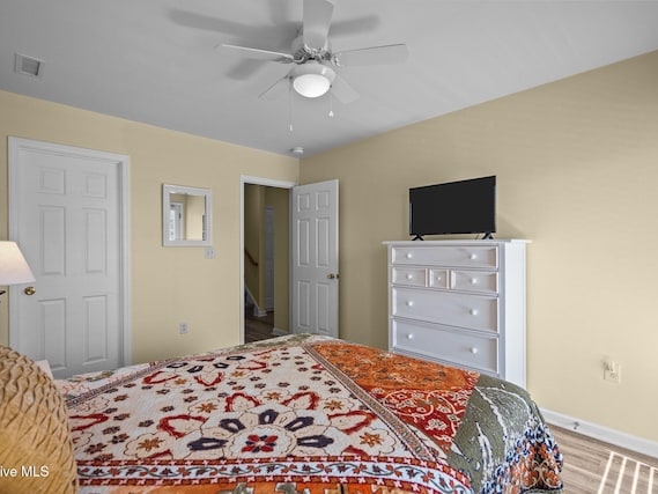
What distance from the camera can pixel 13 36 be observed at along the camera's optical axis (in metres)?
1.98

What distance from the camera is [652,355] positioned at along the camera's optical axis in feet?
7.63

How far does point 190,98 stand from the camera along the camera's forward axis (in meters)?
2.86

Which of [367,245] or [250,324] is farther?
[250,324]

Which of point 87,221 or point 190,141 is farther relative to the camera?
point 190,141

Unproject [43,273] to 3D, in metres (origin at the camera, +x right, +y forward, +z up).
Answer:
(-2.46, 2.89, -0.23)

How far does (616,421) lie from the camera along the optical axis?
8.06 feet

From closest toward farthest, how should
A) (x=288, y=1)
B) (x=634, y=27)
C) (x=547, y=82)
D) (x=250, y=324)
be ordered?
(x=288, y=1)
(x=634, y=27)
(x=547, y=82)
(x=250, y=324)

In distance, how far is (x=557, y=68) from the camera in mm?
2523

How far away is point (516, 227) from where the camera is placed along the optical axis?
2.92 m

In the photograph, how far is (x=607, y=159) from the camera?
2.49 metres

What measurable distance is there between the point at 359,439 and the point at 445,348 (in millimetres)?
2012

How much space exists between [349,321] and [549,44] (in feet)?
10.1

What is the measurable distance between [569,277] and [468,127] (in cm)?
148

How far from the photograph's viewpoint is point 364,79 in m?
2.57

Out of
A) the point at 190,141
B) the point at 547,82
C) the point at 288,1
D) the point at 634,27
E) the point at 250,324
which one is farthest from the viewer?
the point at 250,324

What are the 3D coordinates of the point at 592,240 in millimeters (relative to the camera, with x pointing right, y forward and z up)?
(1856, 2556, 48)

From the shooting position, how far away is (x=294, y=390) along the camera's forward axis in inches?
57.5

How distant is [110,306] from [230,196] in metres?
1.73

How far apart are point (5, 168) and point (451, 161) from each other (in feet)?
12.4

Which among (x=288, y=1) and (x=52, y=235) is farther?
(x=52, y=235)

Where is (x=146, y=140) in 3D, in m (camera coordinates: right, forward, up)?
(-1.86, 3.46, 1.08)

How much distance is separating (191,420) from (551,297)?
267 centimetres
